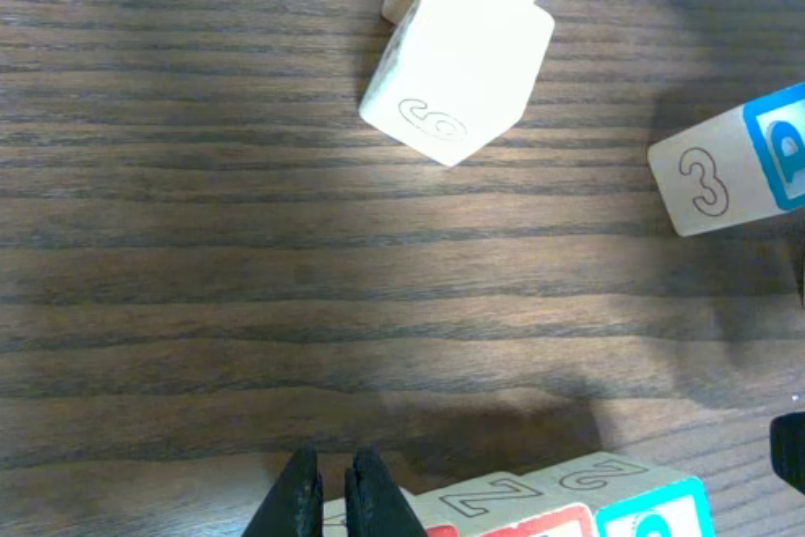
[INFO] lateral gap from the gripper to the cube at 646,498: 2.7 in to the right
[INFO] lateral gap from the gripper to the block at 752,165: 4.3 in to the right
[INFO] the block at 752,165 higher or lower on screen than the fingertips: higher
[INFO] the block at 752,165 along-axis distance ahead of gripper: 2.5 in
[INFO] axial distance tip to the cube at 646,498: 0.4 in
